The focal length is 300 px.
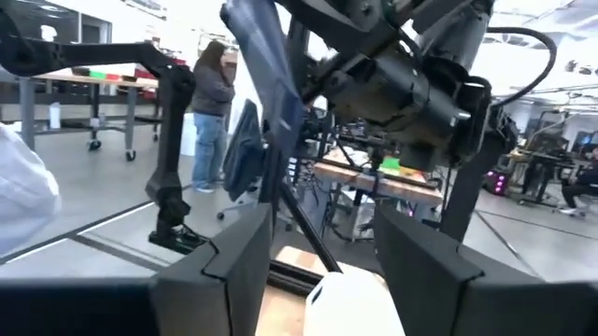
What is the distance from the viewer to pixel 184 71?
75.6 centimetres

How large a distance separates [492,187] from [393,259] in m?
6.500

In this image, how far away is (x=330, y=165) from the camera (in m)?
1.965

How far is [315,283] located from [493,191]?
6.014m

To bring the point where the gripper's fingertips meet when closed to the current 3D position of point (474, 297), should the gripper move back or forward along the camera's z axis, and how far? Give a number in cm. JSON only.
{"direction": "back", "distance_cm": 5.3}

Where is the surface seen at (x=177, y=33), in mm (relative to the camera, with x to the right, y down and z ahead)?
(-1999, -2226, 5029)

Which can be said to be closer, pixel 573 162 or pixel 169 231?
pixel 169 231

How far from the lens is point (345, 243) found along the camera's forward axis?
263.3cm

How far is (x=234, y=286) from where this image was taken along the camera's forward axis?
6.3 centimetres

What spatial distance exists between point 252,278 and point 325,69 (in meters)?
0.183

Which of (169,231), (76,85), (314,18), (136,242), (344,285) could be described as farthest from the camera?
(76,85)

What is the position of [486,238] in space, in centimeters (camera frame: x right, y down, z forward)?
(228.7, 87.4, 365.6)

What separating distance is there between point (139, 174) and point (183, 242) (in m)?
3.291

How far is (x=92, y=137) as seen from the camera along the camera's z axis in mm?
4037

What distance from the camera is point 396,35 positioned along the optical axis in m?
0.182

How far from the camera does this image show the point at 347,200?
10.102ft

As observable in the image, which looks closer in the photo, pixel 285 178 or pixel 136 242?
pixel 285 178

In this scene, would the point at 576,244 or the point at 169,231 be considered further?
the point at 576,244

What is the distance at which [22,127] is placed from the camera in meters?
2.811

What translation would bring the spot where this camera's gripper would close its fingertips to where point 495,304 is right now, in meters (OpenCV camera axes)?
(0.023, 0.005, -0.057)

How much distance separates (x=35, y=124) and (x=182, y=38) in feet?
8.685

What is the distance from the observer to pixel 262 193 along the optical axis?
2.065 feet

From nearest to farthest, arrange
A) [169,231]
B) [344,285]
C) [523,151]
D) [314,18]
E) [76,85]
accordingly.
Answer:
[314,18], [344,285], [169,231], [76,85], [523,151]

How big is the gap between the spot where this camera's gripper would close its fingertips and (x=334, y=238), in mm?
2659

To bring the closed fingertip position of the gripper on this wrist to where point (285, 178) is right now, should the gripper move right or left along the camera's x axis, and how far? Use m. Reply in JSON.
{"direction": "left", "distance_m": 0.036}

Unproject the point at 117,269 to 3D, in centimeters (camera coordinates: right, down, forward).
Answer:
(-112.3, 63.9, 187.2)

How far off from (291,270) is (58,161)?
391.9cm
